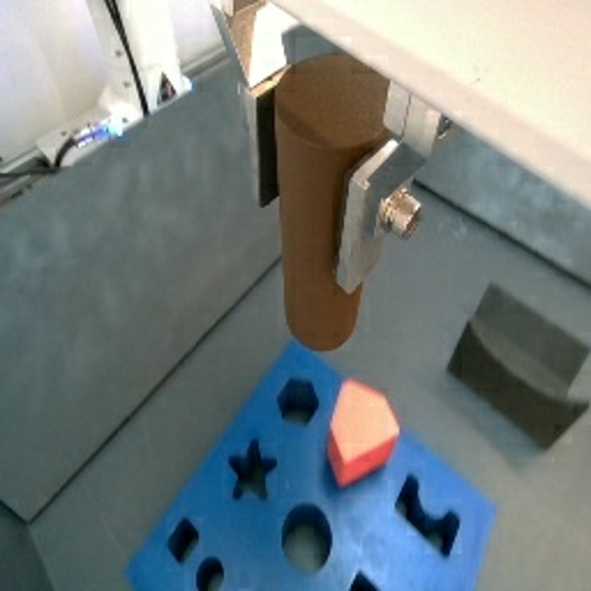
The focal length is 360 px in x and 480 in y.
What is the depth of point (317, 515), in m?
0.329
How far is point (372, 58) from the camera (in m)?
0.082
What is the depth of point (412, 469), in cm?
33.4
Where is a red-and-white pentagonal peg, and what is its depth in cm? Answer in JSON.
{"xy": [363, 435], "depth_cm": 29.9}
